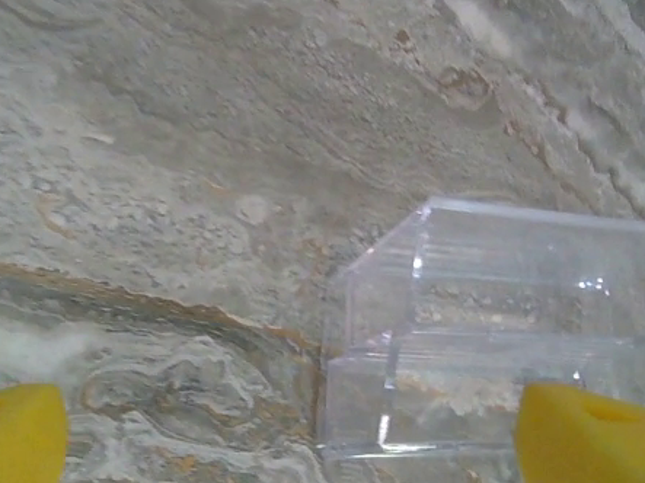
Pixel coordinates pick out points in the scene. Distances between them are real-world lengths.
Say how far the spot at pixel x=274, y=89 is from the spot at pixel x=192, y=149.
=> ~3.5 centimeters.
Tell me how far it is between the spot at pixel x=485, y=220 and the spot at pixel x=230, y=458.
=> ~12.4 centimeters.
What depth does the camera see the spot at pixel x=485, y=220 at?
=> ~21.8 centimeters.
